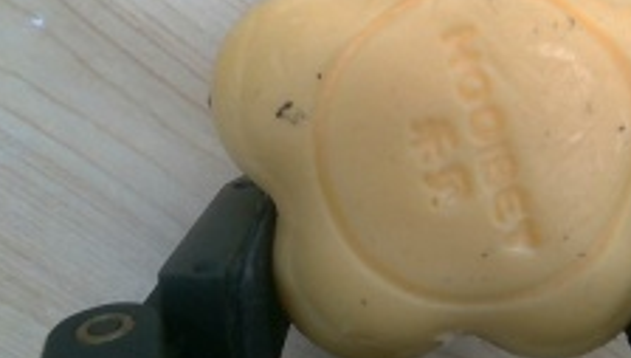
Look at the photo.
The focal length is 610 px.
Prompt: Need the closer of the spot at pixel <514, 133> and the spot at pixel <71, 91> to the camera.
a) the spot at pixel <514, 133>
b) the spot at pixel <71, 91>
Response: a

Prompt: What is the depth value of the spot at pixel <454, 15>?
a) 6.5 centimetres
b) 3.9 centimetres
Response: a

Prompt: Depth of the spot at pixel <407, 60> from the viewer?
a) 11.6 centimetres
b) 6.7 centimetres
c) 20.3 centimetres
Response: b

Prompt: Distance from the spot at pixel <342, 314> to the spot at pixel <514, 133>?
a) 9.2 centimetres
b) 4.3 centimetres
c) 3.0 centimetres
d) 6.3 centimetres
Response: c

Prompt: depth from camera for the spot at pixel <314, 204>
a) 3.8 centimetres
b) 13.8 centimetres
c) 7.3 centimetres
Response: c

Prompt: So how far away from us is the spot at pixel <550, 63> in this picture?
a) 6.4 centimetres
b) 9.2 centimetres
Response: a

Prompt: What's the as-the-crow-flies distance from the spot at pixel <454, 15> to the spot at pixel <550, 63>?
Response: 1.2 centimetres

Prompt: I need to know if the spot at pixel <342, 314> is closer than 4.7 centimetres to the camera.
a) No
b) Yes
Response: a

